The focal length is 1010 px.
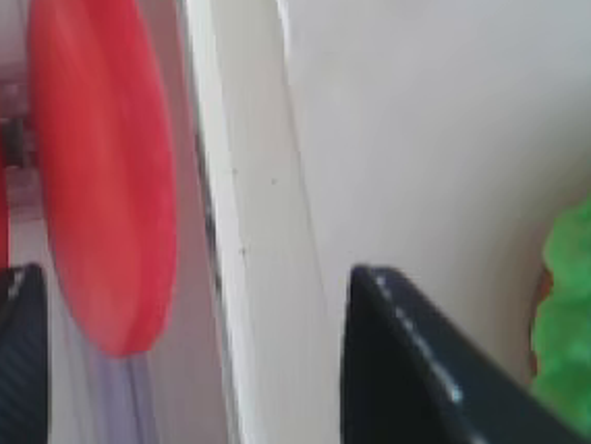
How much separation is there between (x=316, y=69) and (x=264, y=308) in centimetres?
6.0

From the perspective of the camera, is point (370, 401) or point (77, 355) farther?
point (77, 355)

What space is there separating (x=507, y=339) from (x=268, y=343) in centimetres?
6.1

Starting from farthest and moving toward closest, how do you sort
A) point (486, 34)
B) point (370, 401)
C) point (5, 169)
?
point (486, 34), point (5, 169), point (370, 401)

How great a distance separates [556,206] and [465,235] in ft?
0.080

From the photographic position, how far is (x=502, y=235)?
10.45 inches

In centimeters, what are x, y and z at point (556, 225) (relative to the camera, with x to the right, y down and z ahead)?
(6.0, 0.0, 24.6)

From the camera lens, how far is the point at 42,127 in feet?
0.615

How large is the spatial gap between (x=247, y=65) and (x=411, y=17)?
0.043m

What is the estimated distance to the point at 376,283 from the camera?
0.372 feet

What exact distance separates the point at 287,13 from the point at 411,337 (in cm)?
15.8

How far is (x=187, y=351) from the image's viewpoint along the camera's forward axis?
0.255 metres

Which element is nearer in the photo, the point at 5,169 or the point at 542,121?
the point at 5,169

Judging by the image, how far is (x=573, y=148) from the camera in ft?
0.869

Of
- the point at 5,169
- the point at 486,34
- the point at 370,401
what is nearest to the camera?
the point at 370,401

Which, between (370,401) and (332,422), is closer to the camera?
(370,401)

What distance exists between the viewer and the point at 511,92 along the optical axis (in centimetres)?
25.9

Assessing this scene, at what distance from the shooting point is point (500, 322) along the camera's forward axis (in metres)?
0.269

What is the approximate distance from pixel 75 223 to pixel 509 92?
0.125 meters

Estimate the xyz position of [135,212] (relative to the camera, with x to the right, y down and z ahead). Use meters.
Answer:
(-0.027, -0.001, 0.170)

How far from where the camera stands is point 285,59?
24.8 centimetres

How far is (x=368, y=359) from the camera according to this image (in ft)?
0.360

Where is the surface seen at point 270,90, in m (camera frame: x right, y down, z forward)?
(-0.006, -0.032, 0.249)
